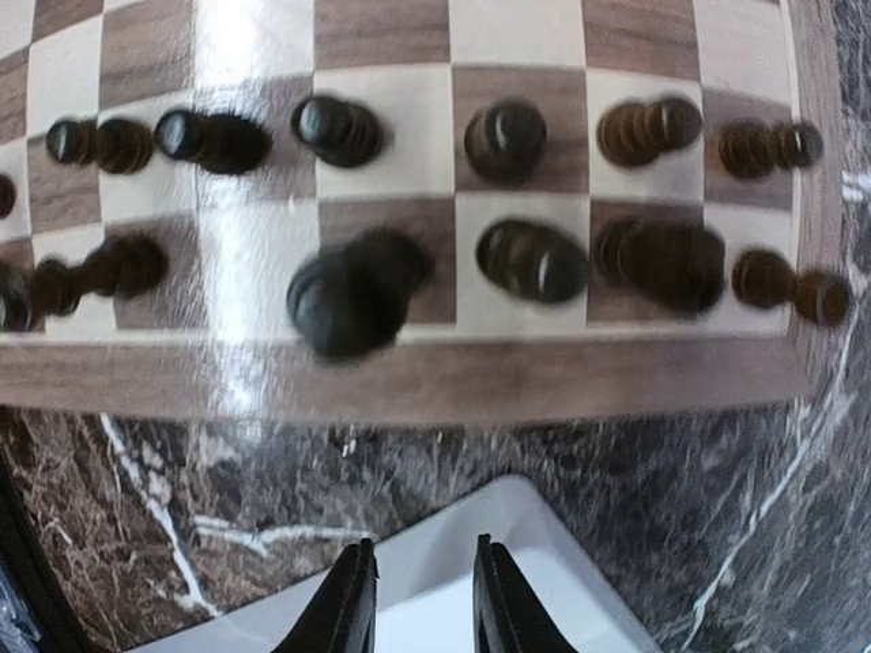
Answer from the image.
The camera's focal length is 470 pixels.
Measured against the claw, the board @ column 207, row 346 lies left.
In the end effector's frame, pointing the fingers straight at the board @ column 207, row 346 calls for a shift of 5.5 centimeters left and 3.6 centimeters up.
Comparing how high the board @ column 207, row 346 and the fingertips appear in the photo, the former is higher.
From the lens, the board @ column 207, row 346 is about 11.0 centimeters away.
